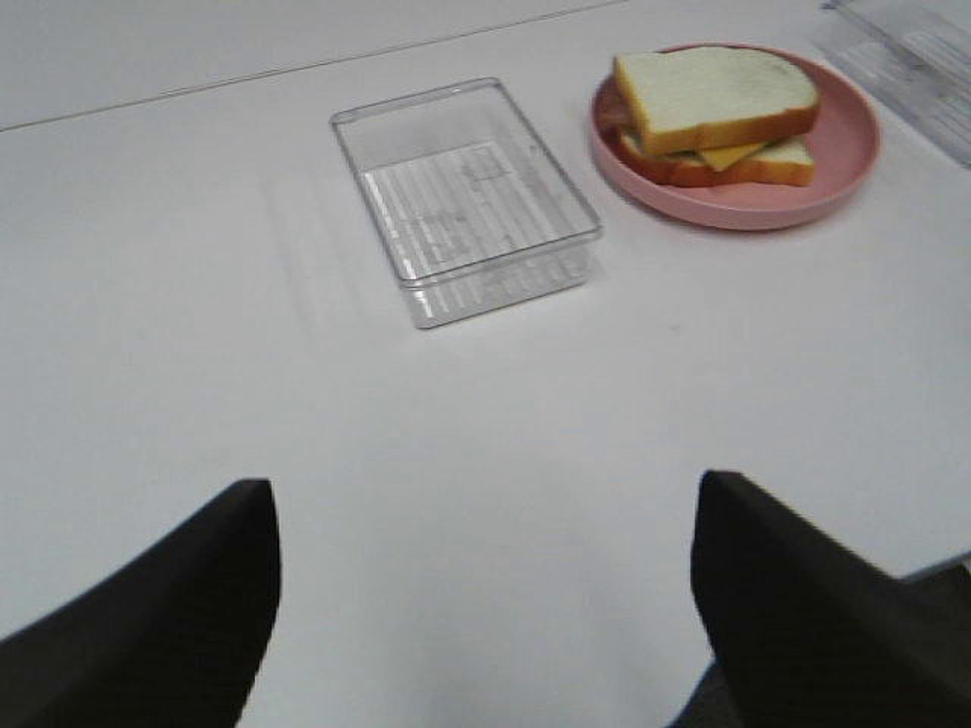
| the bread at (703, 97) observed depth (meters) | 0.535 |
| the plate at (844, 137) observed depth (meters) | 0.564 |
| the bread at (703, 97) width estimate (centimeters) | 13.4 |
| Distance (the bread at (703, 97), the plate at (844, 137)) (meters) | 0.119 |
